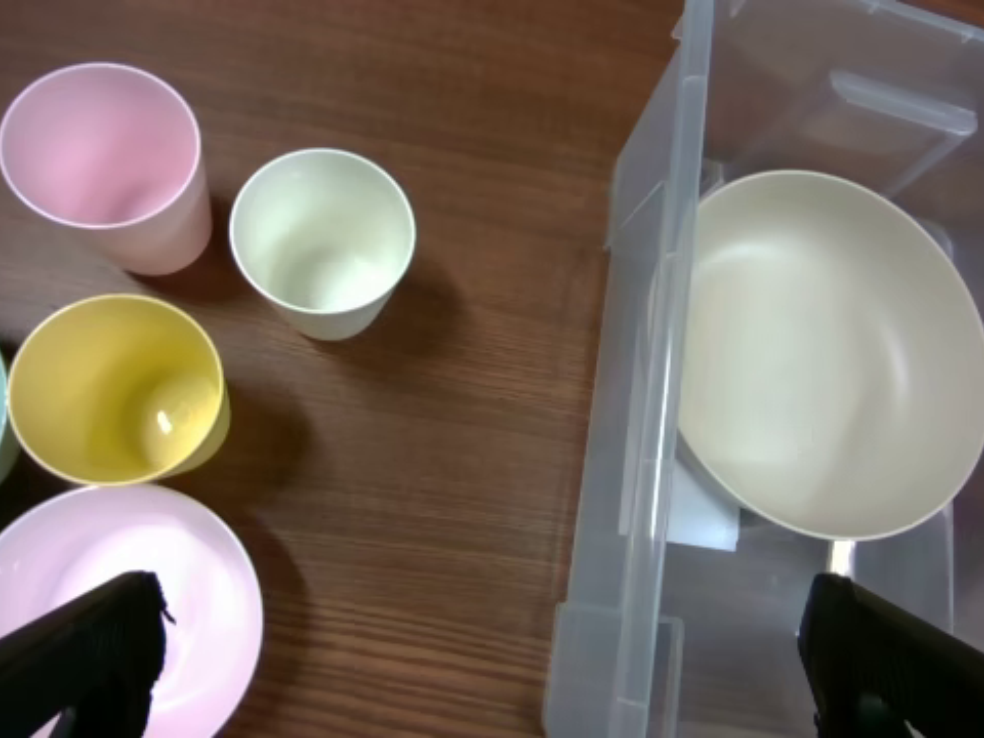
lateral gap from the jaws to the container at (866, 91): right by 19.7 cm
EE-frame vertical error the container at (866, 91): up by 5.2 cm
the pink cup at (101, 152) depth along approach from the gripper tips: 26.7 cm
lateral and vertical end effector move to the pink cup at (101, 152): left by 18.9 cm / up by 2.6 cm
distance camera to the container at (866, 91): 34.3 cm
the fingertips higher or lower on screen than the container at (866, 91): lower
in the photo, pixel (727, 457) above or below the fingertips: above
